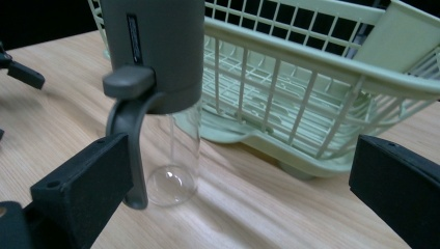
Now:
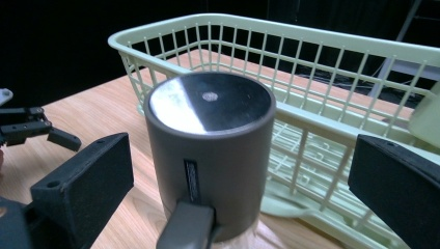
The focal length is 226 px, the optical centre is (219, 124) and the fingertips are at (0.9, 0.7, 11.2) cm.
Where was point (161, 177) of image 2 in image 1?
[110, 43]
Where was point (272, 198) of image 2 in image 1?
[225, 132]
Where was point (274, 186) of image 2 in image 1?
[228, 123]
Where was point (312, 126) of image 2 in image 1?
[251, 41]
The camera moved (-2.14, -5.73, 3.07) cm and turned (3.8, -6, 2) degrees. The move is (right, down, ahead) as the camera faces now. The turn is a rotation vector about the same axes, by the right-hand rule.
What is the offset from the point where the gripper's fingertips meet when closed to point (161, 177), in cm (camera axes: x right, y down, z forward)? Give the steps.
Same point in image 1: (110, 43)
Lens distortion: small
Without the rotation = (110, 43) rotated by (-3.8, 6, -2) degrees = (137, 66)
Parallax in y = 66 − 177 = -111 px
Pixels from centre = 66 − 124 = -58 px
Depth = (focal length × move down − pixels from centre × move ahead) / parallax = (226 × (-5.73) − (-58) × 3.07) / (-111) = (-1294.98 − (-178.06)) / (-111) = -1116.92 / (-111) = 10.1 cm
Right of the camera = (x − centre x) × depth / focal length = (161 − 219) × 10.1 / 226 = -2.6 cm
Down from the camera = (y − centre y) × depth / focal length = (177 − 124) × 10.1 / 226 = 2.4 cm
Offset = (right, down, depth) − fingertips = (-2.6, 2.4, 10.1) − (0.9, 0.7, 11.2) = (-3.5, 1.7, -1.1) cm
If I closed now, would that point be between the fingertips? maybe
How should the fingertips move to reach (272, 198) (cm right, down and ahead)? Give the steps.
Same point in image 1: (225, 132)
Lens distortion: small
Without the rotation = (225, 132) rotated by (-3.8, 6, -2) degrees = (249, 147)
Parallax in y = 147 − 198 = -51 px
Pixels from centre = 147 − 124 = 23 px
Depth = (focal length × move down − pixels from centre × move ahead) / parallax = (226 × (-5.73) − 23 × 3.07) / (-51) = (-1294.98 − 70.61) / (-51) = -1365.59 / (-51) = 26.8 cm
Right of the camera = (x − centre x) × depth / focal length = (272 − 219) × 26.8 / 226 = 6.3 cm
Down from the camera = (y − centre y) × depth / focal length = (198 − 124) × 26.8 / 226 = 8.8 cm
Offset = (right, down, depth) − fingertips = (6.3, 8.8, 26.8) − (0.9, 0.7, 11.2) = (5.4, 8.1, 15.6) cm
If I closed now, would that point be between the fingertips? no
